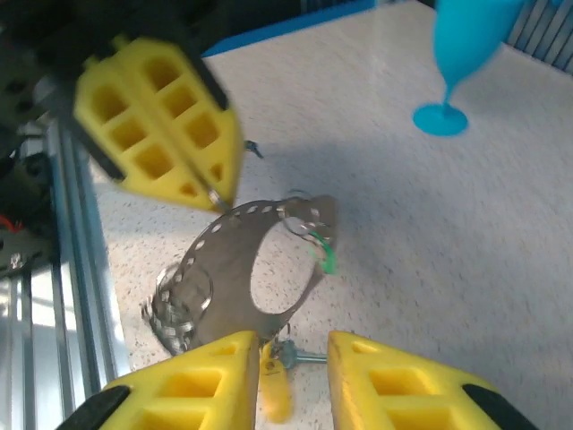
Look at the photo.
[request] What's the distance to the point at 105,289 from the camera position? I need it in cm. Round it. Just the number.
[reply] 36
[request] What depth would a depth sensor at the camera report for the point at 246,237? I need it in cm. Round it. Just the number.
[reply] 14
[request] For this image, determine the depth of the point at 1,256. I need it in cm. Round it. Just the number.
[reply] 37
